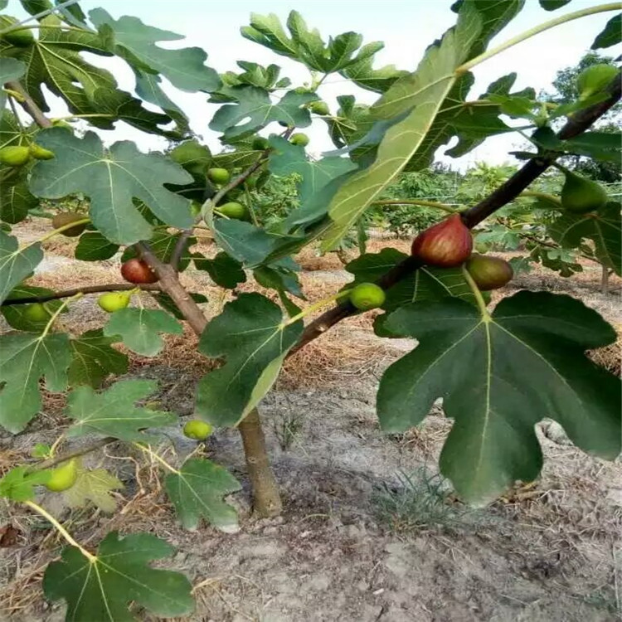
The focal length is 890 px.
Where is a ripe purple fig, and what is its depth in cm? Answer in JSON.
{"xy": [444, 243], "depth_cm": 85.2}
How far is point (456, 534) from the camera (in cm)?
117.6
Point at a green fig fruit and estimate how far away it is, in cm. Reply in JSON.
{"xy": [581, 194], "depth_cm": 82.5}
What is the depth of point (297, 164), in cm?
107.5
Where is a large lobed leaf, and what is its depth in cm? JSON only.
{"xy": [111, 182], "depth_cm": 96.0}
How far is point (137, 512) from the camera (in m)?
1.213
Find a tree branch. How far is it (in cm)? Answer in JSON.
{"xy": [215, 201], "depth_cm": 104.4}
